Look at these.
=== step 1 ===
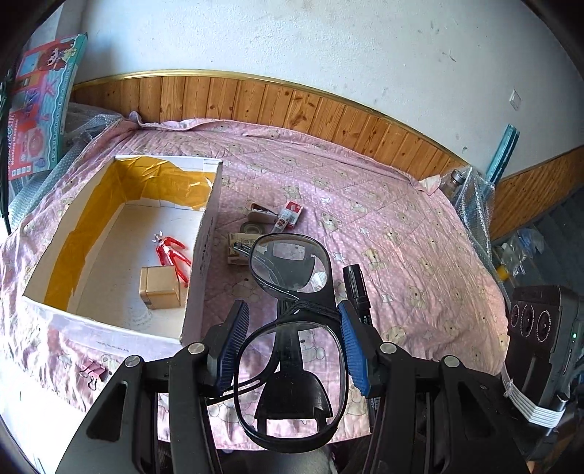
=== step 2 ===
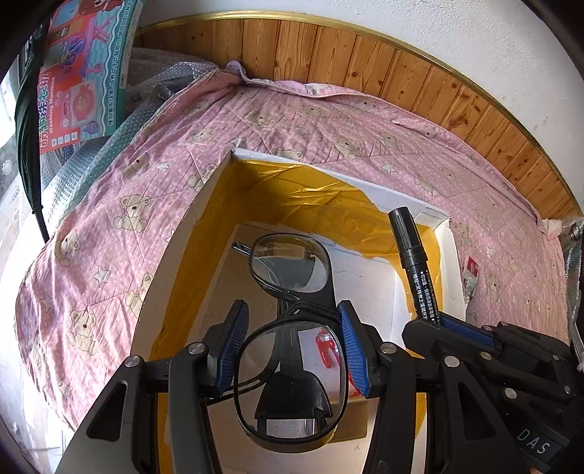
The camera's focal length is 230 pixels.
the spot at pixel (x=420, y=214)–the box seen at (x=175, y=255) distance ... 22.0 centimeters.
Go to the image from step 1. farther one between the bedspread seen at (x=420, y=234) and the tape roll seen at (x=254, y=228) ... The bedspread.
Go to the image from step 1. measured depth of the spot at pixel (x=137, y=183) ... 35.4 centimeters.
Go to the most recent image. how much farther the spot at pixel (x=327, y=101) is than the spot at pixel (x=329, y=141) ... 7.9 centimeters.
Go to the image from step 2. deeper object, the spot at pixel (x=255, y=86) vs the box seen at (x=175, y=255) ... The spot at pixel (x=255, y=86).
